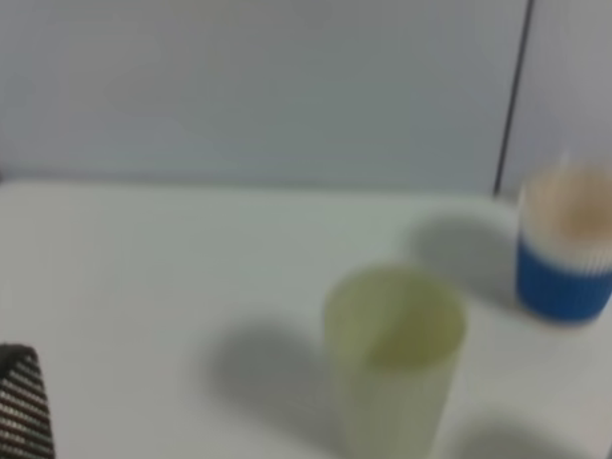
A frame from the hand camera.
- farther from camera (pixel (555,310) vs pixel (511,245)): pixel (511,245)
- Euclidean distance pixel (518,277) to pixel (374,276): 14 centimetres
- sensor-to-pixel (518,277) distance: 56 centimetres
